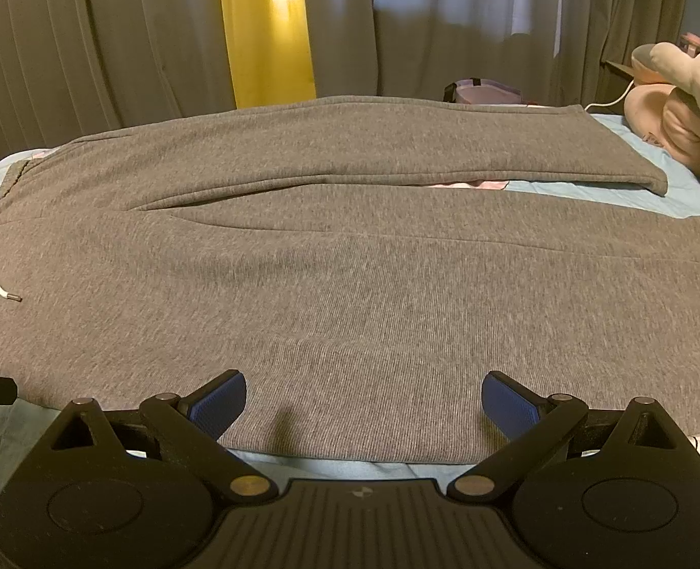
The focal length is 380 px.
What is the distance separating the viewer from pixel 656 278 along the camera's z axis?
0.831ft

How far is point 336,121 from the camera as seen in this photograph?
440 mm

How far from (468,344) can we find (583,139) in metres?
0.39

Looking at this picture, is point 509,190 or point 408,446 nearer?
point 408,446

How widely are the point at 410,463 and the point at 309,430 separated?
59 millimetres

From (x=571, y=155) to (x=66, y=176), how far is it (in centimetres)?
67.4

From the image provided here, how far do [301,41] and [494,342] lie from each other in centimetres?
114.8

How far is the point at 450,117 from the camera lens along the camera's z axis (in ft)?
1.50

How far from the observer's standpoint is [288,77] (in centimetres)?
110.0

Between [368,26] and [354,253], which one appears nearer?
[354,253]

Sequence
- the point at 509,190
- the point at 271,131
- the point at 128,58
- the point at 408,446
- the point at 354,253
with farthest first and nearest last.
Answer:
the point at 128,58, the point at 271,131, the point at 509,190, the point at 354,253, the point at 408,446

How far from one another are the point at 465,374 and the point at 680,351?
0.18 m

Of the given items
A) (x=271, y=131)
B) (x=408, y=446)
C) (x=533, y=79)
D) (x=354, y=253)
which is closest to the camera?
(x=408, y=446)

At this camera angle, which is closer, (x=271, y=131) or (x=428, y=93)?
(x=271, y=131)

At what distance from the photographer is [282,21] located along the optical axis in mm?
966

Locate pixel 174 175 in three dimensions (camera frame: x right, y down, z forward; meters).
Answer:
(-0.192, -0.117, 0.370)

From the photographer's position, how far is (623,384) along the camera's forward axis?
19.8cm

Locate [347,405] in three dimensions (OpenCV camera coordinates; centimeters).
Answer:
(-0.2, 6.9, 21.1)

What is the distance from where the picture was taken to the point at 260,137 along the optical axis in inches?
16.18

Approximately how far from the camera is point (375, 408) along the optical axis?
0.21 m

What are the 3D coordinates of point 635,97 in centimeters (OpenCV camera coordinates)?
(50.2, -33.4, 47.0)

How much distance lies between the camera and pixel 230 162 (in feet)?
1.21

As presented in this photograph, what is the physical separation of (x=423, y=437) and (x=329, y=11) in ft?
3.90
